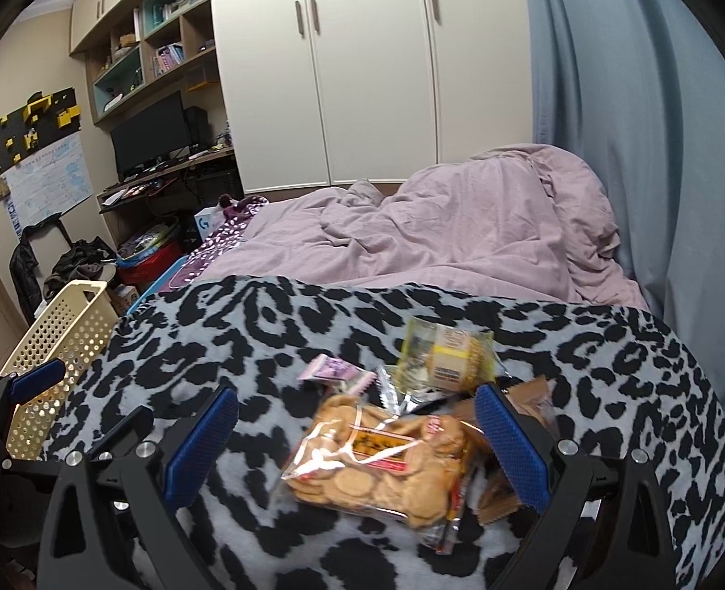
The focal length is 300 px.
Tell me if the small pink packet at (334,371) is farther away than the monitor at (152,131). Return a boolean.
False
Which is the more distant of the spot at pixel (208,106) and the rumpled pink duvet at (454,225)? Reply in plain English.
Of the spot at pixel (208,106) and the rumpled pink duvet at (454,225), the one sitting further away is the spot at pixel (208,106).
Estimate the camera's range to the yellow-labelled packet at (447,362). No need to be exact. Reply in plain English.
The yellow-labelled packet at (447,362) sits 17 cm from the camera.
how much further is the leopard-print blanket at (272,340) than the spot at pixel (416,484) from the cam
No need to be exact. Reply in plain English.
The depth of the leopard-print blanket at (272,340) exceeds that of the spot at pixel (416,484) by 13 cm.
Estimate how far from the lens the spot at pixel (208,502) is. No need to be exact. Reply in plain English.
The camera sees the spot at pixel (208,502) at a depth of 13 cm.
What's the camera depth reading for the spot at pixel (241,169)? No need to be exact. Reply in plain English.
As far as I can tell, the spot at pixel (241,169) is 123 cm from the camera.
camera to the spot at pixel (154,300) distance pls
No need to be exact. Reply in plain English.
As far as I can tell, the spot at pixel (154,300) is 31 cm from the camera.
